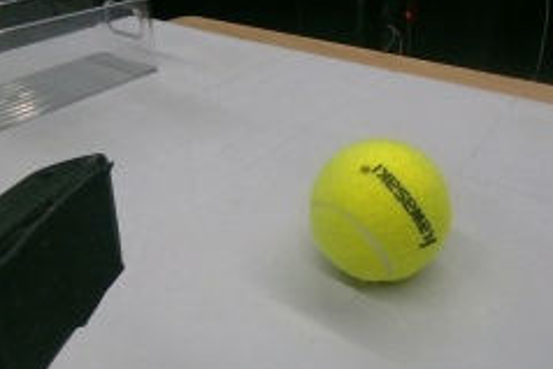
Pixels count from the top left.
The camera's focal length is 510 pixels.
Which way should the tennis ball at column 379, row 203 slide to get farther from the centre of the photo, right or left?

right

With x increasing rightward, is the step dx from the image centre to the tennis ball positive?

yes

